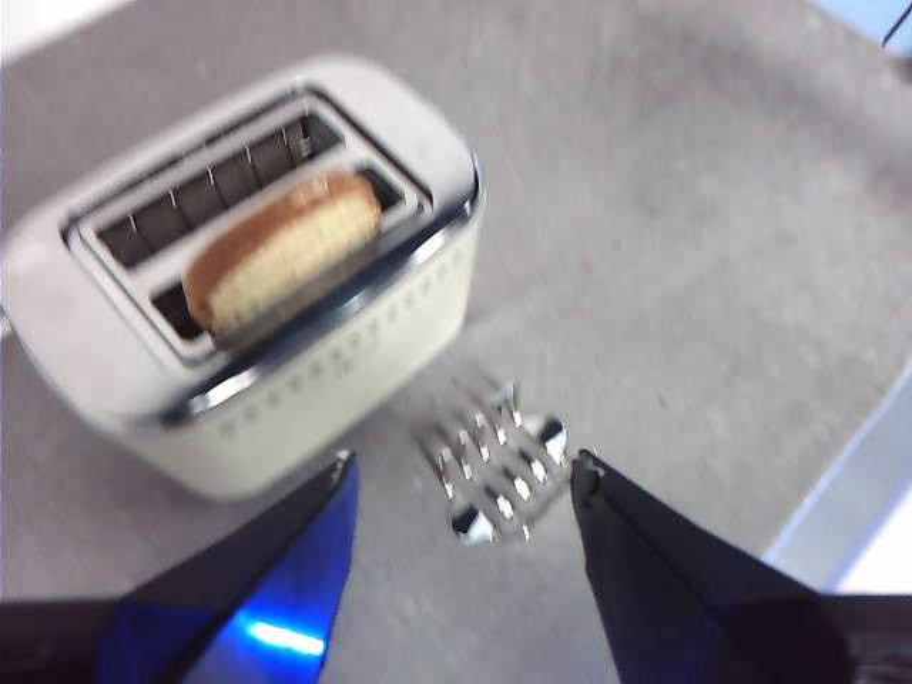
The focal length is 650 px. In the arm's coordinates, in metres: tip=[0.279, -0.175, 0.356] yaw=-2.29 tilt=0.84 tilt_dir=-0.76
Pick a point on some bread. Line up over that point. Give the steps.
Bread: pixel (281, 251)
Spot straight below the gripper: (447, 617)
Gap right in the image ≈ -0.083 m
Gap up in the image ≈ 0.144 m
Image right, in the arm's axes = (cos(yaw), sin(yaw)) = (cos(-2.29), sin(-2.29)) = (-0.659, -0.752)
Image up, in the arm's axes = (-sin(yaw), cos(yaw)) = (0.752, -0.659)
Move = gap right · image right + gap up · image up = -0.083 · (-0.659, -0.752) + 0.144 · (0.752, -0.659) = (0.163, -0.032) m
Goal = tip + move = (0.279, -0.175) + (0.163, -0.032) = (0.442, -0.207) m
Distance to move = √(0.163² + (-0.032)²) = 0.166 m
Already lined up (within 0.02 m)? 0.166 ≥ 0.02, so no
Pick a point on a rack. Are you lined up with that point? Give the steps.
Rack: pixel (496, 458)
Spot straight below the gripper: (447, 617)
Gap right in the image ≈ 0.036 m
Gap up in the image ≈ 0.111 m
Image right, in the arm's axes = (cos(yaw), sin(yaw)) = (cos(-2.29), sin(-2.29)) = (-0.659, -0.752)
Image up, in the arm's axes = (-sin(yaw), cos(yaw)) = (0.752, -0.659)
Move = gap right · image right + gap up · image up = 0.036 · (-0.659, -0.752) + 0.111 · (0.752, -0.659) = (0.060, -0.100) m
Goal = tip + move = (0.279, -0.175) + (0.060, -0.100) = (0.339, -0.275) m
Distance to move = √(0.060² + (-0.100)²) = 0.117 m
Lined up (within 0.02 m)? 0.117 ≥ 0.02, so no
